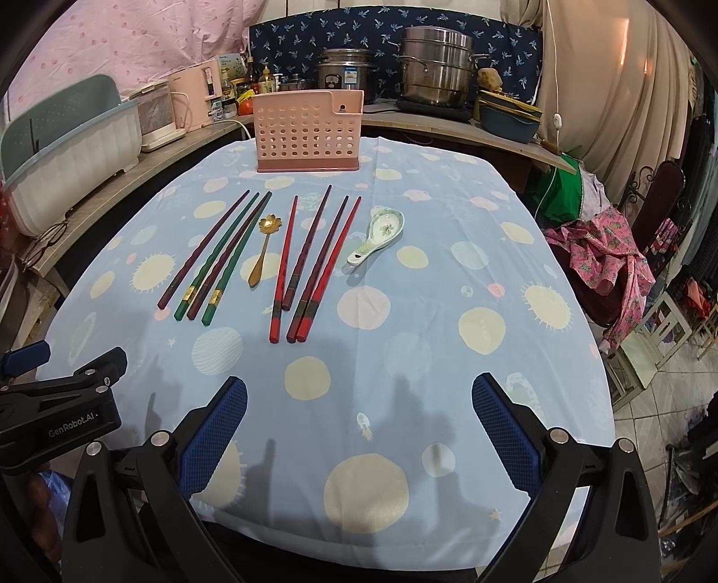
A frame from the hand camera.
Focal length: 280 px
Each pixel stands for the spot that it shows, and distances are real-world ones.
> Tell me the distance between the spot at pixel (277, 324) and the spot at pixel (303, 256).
The spot at pixel (277, 324) and the spot at pixel (303, 256) sit about 8.6 cm from each other.
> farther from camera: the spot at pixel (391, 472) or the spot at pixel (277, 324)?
Comparing the spot at pixel (391, 472) with the spot at pixel (277, 324), the object at greater depth is the spot at pixel (277, 324).
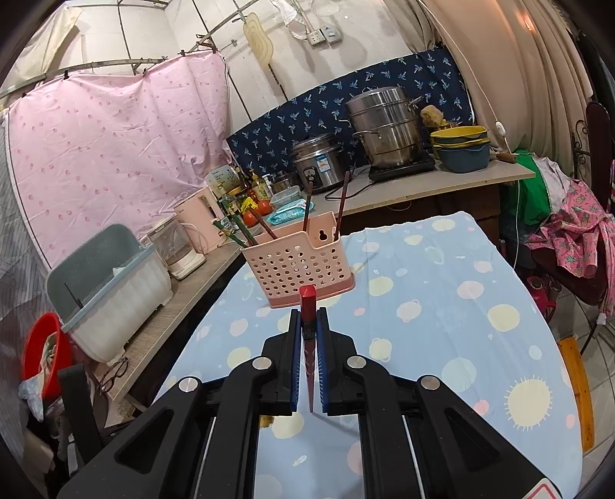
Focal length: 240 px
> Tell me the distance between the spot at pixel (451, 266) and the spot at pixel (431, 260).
The spot at pixel (451, 266) and the spot at pixel (431, 260) sit about 4.9 cm from each other.
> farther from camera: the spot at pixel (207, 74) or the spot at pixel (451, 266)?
Comparing the spot at pixel (207, 74) with the spot at pixel (451, 266), the object at greater depth is the spot at pixel (207, 74).
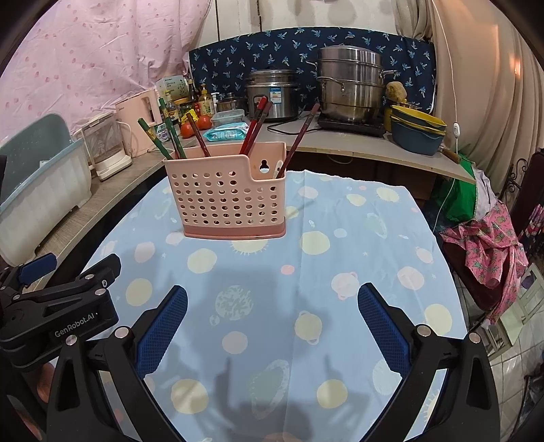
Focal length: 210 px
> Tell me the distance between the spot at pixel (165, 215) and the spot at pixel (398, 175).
The spot at pixel (165, 215) and the spot at pixel (398, 175) sit about 77.5 cm from each other.
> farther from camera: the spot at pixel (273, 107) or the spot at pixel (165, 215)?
Comparing the spot at pixel (273, 107) with the spot at pixel (165, 215), the object at greater depth is the spot at pixel (273, 107).
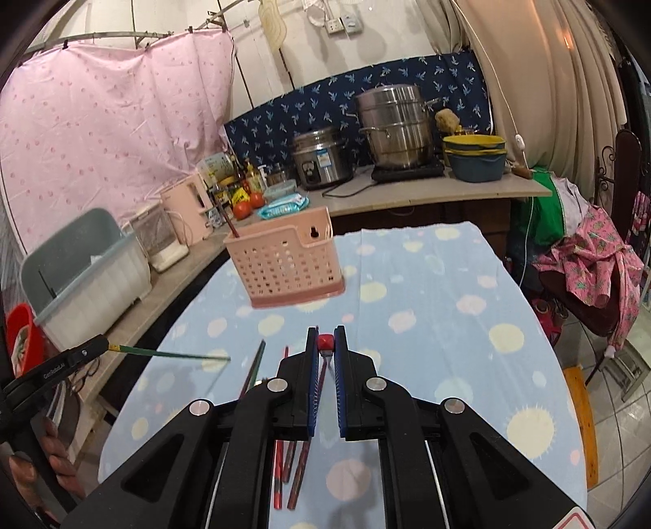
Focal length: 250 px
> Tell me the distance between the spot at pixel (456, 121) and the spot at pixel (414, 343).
The spot at pixel (456, 121) and the spot at pixel (414, 343) sit about 94.3 cm from each other.
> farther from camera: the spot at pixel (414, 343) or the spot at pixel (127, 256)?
Comparing the spot at pixel (414, 343) with the spot at pixel (127, 256), the object at greater depth is the spot at pixel (127, 256).
